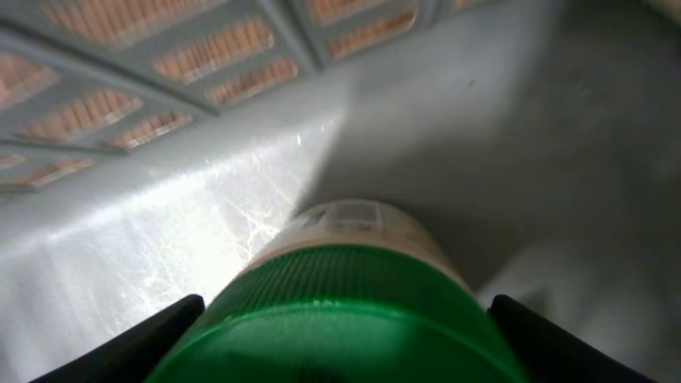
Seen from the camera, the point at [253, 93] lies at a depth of 10.6cm.
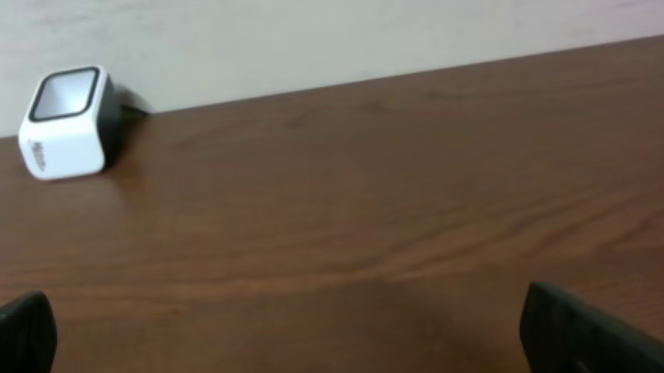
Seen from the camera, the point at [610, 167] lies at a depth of 39.5cm.
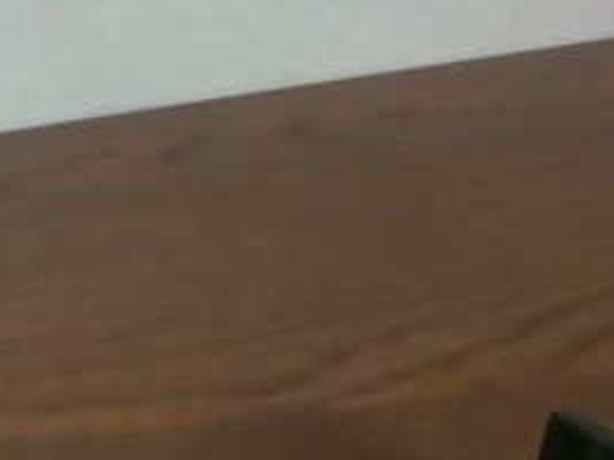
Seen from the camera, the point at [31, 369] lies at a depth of 34.3cm.
